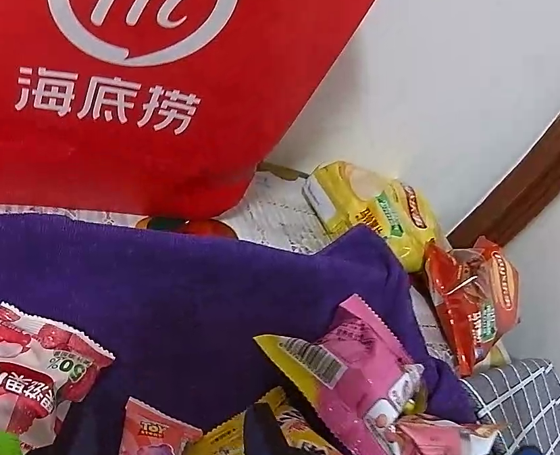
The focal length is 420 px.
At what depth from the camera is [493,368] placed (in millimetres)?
359

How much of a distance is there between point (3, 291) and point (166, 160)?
11.9cm

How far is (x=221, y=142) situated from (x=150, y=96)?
54mm

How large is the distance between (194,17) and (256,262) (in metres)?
0.144

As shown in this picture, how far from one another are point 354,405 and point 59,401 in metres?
0.137

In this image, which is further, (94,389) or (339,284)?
(339,284)

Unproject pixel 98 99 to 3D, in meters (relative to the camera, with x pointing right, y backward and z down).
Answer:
(-0.087, -0.190, -0.069)

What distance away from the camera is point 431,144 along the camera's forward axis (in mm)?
484

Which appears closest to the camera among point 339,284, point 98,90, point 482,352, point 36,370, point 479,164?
point 36,370

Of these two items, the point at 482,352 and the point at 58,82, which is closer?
the point at 58,82

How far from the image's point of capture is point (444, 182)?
21.67 inches

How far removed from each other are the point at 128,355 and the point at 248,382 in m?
0.070

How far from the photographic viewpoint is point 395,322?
0.297 meters

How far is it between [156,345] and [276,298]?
89 millimetres

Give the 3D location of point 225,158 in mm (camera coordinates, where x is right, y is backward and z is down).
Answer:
(-32, -253, -43)

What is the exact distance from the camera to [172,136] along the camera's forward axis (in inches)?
8.92

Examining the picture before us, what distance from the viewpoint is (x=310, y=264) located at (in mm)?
277

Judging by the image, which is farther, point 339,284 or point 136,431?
point 339,284

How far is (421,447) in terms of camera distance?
0.168 metres

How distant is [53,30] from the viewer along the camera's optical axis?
15.3cm

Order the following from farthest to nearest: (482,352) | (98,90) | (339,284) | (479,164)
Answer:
(479,164) > (482,352) > (339,284) > (98,90)

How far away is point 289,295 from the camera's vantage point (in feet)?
0.886

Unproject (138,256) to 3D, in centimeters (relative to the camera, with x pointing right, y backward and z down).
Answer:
(-7.5, -21.1, 1.5)
